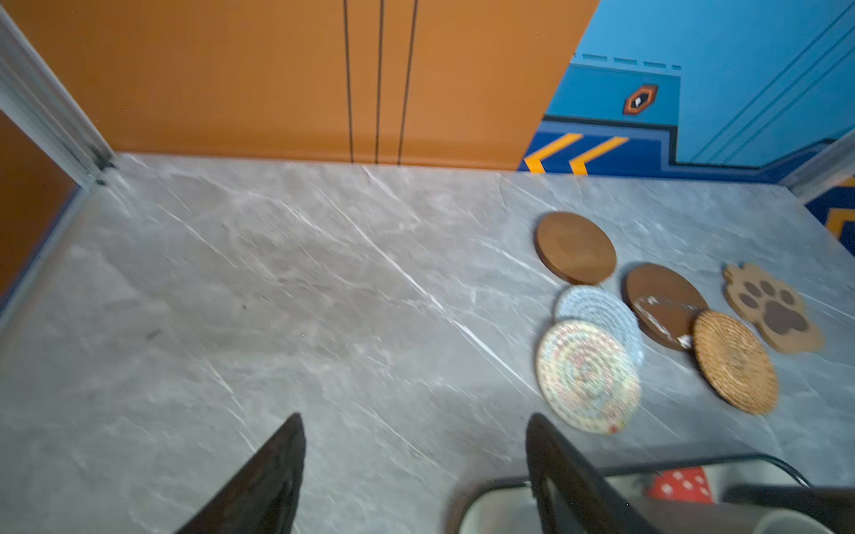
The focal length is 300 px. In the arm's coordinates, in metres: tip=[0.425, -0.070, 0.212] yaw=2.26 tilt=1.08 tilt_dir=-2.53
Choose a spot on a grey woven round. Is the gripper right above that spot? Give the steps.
Grey woven round: at (586, 303)
Where the gripper would land: (380, 468)
Gap right in the picture ≈ 0.238 m
Gap up in the picture ≈ 0.155 m
Picture right, in the arm's axes = (cos(yaw), sin(yaw)) = (cos(2.26), sin(2.26)) = (-0.636, 0.772)
Picture up, in the arm's axes = (-sin(yaw), cos(yaw)) = (-0.772, -0.636)
Move = gap right × picture right + gap up × picture up = 0.238 × (-0.636, 0.772) + 0.155 × (-0.772, -0.636) = (-0.271, 0.085) m
Target = tip + move = (0.425, -0.070) + (-0.271, 0.085) = (0.154, 0.015) m
Length of the move = √((-0.271)² + 0.085²) = 0.284 m
Lined up (within 0.02 m)? 0.284 ≥ 0.02, so no
